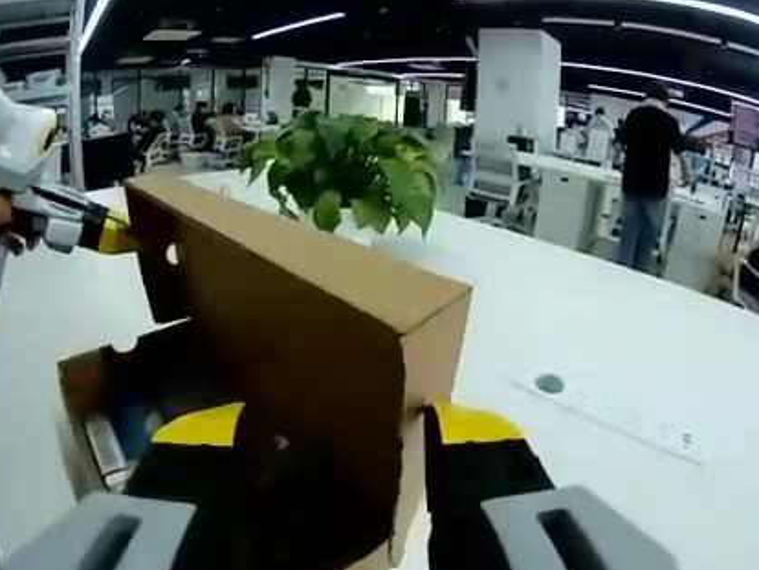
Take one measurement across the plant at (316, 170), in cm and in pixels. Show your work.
Real size ≈ 37.7 cm
Endpoints: (240, 165), (437, 180)
Apparent size = √((437 - 240)² + (180 - 165)²) = 198 px
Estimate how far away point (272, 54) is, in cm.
583.6
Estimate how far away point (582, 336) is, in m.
0.501
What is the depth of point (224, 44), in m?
5.760
